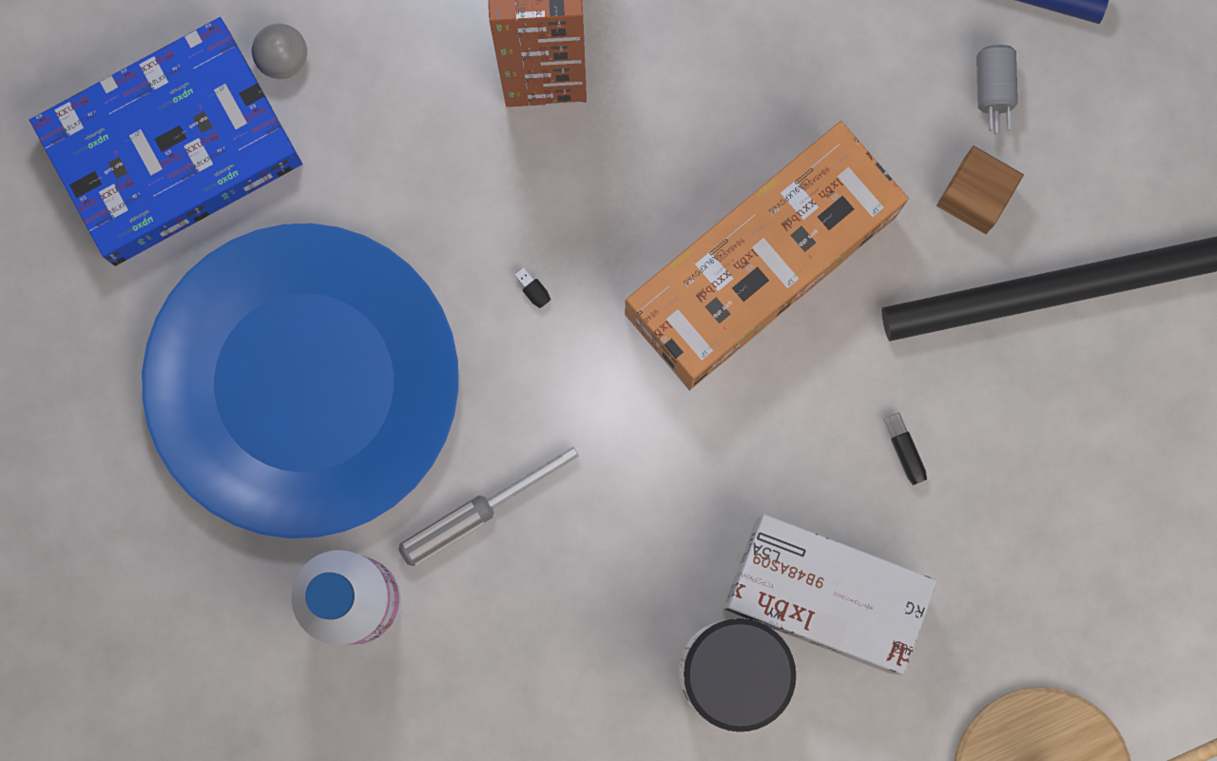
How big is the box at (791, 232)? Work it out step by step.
Real size ~ 20.1 cm
Endpoints: (653, 348), (876, 161)
Size in pixels = sqrt((876 - 653)**2 + (348 - 161)**2) = 291 px
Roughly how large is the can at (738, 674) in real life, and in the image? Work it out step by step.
Real size ~ 7.6 cm
Endpoints: (696, 632), (779, 715)
Size in pixels = sqrt((779 - 696)**2 + (715 - 632)**2) = 117 px
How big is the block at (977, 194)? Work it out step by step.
Real size ~ 5.0 cm
Endpoints: (962, 221), (998, 159)
Size in pixels = sqrt((998 - 962)**2 + (221 - 159)**2) = 72 px
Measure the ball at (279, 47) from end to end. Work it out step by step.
Real size ~ 3.8 cm
Endpoints: (279, 24), (279, 78)
Size in pixels = 78 - 24 = 54 px
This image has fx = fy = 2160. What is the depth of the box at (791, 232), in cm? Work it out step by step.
Distance = focal length * real size / size in pixels = 2160 * 20.1 / 291 = 149.2 cm
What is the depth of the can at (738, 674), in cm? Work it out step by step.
Distance = focal length * real size / size in pixels = 2160 * 7.6 / 117 = 140.3 cm
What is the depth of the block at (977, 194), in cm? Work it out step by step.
Distance = focal length * real size / size in pixels = 2160 * 5.0 / 72 = 150.0 cm
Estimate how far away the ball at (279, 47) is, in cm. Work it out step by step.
Distance = focal length * real size / size in pixels = 2160 * 3.8 / 54 = 152.0 cm
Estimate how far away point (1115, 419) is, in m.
1.54
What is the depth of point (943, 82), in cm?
157.2
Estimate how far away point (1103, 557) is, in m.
1.53
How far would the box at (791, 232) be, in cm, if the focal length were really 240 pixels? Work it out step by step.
Distance = focal length * real size / size in pixels = 240 * 20.1 / 291 = 16.6 cm
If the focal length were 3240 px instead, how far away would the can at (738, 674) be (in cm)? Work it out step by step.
Distance = focal length * real size / size in pixels = 3240 * 7.6 / 117 = 210.5 cm
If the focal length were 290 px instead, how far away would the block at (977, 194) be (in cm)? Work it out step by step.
Distance = focal length * real size / size in pixels = 290 * 5.0 / 72 = 20.1 cm
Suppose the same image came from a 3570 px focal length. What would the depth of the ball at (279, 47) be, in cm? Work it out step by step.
Distance = focal length * real size / size in pixels = 3570 * 3.8 / 54 = 251.2 cm
